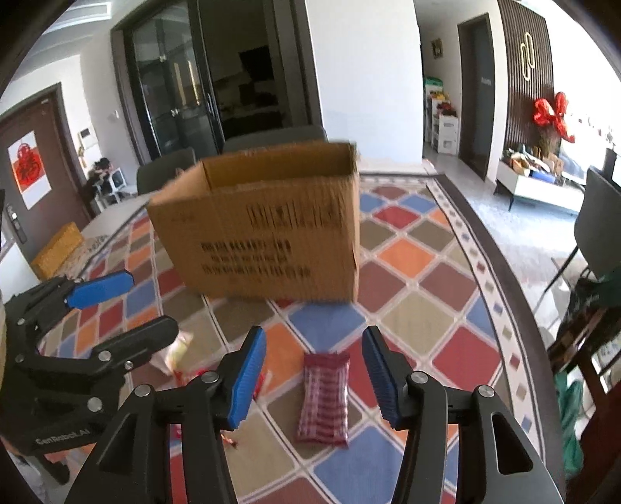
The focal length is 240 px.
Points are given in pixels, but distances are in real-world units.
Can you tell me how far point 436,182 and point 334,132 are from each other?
3.154 feet

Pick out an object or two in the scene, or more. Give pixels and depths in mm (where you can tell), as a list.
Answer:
- red checked packet (324, 399): 189 mm
- red paper decoration (29, 167)
- red bow (551, 113)

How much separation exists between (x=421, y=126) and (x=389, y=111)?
0.211 meters

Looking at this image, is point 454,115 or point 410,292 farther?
point 454,115

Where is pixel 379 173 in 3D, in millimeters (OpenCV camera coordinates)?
(168, -240, 563)

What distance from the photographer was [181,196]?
0.909ft

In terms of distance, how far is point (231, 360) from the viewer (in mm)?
90

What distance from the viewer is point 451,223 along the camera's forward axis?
1.215 feet

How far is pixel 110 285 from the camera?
12.7cm

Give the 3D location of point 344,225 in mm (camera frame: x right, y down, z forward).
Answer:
(26, -35, 198)

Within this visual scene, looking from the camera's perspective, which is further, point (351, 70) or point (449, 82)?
point (449, 82)

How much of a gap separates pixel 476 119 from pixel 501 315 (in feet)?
10.902

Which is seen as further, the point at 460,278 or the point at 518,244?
the point at 518,244

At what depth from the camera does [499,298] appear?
242 millimetres

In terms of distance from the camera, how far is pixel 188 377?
8.24 inches

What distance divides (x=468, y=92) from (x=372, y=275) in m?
3.487

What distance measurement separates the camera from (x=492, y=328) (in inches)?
8.48

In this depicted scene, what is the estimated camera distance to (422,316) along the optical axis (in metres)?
0.248
